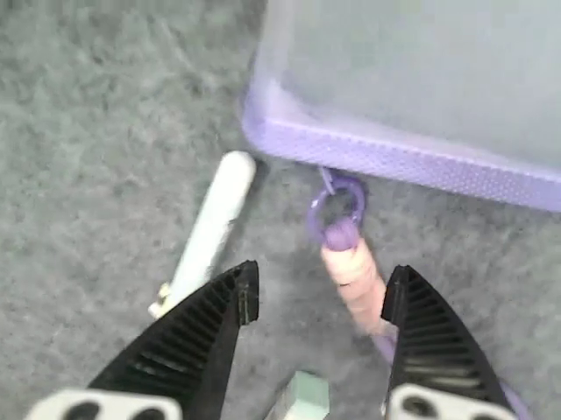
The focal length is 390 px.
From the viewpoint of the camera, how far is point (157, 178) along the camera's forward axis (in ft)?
0.455

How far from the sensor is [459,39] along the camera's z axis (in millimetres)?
113

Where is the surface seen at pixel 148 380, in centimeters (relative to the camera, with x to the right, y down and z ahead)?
(-2.8, 3.4, 8.0)

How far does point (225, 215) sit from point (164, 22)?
0.204 ft

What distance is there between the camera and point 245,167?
125mm

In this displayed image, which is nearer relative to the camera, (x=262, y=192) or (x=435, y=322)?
(x=435, y=322)

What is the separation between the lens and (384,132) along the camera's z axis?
0.126m

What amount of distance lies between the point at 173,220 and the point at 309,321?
2.69 inches

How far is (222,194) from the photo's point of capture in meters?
0.129

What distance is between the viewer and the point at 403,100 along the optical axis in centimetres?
12.1

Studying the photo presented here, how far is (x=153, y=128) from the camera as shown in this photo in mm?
131

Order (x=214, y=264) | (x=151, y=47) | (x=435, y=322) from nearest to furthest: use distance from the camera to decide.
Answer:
1. (x=435, y=322)
2. (x=151, y=47)
3. (x=214, y=264)

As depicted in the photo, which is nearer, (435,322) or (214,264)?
(435,322)

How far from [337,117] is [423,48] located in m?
0.031

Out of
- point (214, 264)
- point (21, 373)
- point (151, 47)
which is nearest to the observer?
point (151, 47)

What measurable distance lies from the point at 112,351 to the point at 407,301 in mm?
139

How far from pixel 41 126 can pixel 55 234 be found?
1.69 inches

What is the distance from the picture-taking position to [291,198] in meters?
0.138

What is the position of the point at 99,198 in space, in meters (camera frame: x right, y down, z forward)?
(-0.069, -0.005, 0.144)

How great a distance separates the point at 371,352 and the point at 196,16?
0.141 metres

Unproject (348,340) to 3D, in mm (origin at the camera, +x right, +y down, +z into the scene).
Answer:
(25, 54, 165)

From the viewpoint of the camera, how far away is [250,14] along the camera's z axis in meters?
0.114

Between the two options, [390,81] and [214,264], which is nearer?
[390,81]
